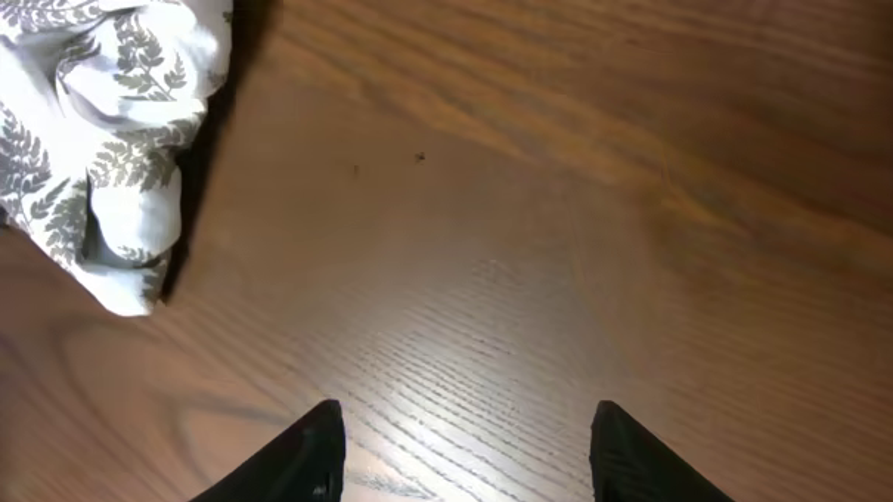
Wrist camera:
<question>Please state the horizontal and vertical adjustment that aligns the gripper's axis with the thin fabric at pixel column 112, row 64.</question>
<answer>The in-plane displacement from the gripper axis to the thin fabric at pixel column 112, row 64 amounts to 20.0cm to the left and 6.3cm up.</answer>
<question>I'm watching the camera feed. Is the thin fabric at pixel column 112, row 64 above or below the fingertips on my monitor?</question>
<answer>The thin fabric at pixel column 112, row 64 appears above the fingertips in the picture.</answer>
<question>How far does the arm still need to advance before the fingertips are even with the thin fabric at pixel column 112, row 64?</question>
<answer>21.4cm.</answer>
